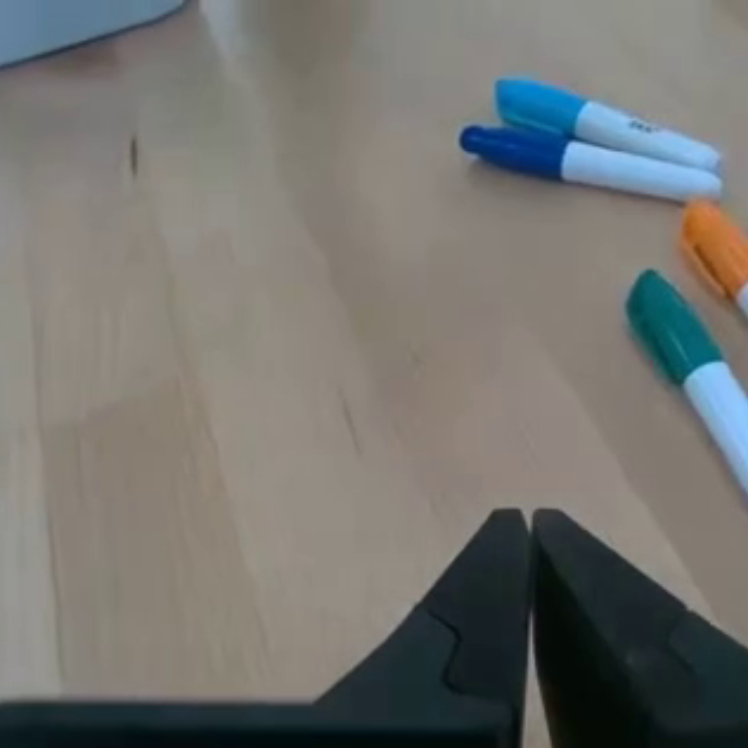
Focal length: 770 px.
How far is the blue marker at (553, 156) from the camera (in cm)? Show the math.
Real size ≈ 8.8 cm
Edge pixels: (460, 138), (720, 190)
Size in the image = √((720 − 460)² + (190 − 138)²) = 265 px
Depth = focal length × real size / size in the image = 770 × 8.8 / 265 = 25.6 cm
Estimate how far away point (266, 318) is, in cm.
23.8
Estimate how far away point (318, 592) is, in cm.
18.2
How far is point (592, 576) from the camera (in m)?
0.08
